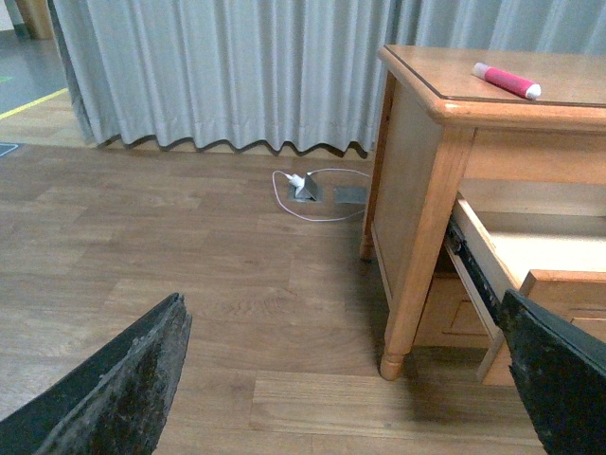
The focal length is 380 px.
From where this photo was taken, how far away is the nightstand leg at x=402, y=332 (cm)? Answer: 60.9
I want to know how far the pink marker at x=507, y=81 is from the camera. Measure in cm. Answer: 42.0
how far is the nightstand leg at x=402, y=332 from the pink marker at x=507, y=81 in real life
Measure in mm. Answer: 387
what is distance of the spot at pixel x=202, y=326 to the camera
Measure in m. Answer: 0.797
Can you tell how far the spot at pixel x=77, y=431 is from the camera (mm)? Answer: 61
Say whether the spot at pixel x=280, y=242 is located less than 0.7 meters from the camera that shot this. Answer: no
